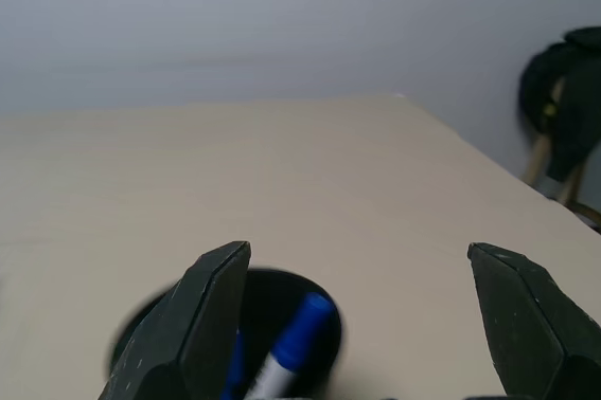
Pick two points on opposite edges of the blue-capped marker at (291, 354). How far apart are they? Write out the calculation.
Real size ≈ 1.3 cm
Edges: (275, 345), (303, 362)
Size in the image = sqrt((303 - 275)^2 + (362 - 345)^2) = 33 px
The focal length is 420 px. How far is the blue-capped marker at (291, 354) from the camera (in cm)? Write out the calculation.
Depth = focal length * real size / size in the image = 420 * 1.3 / 33 = 16.5 cm
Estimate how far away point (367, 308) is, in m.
0.339
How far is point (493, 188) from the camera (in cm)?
54.2
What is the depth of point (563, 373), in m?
0.078
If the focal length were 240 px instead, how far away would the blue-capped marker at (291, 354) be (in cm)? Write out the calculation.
Depth = focal length * real size / size in the image = 240 * 1.3 / 33 = 9.5 cm
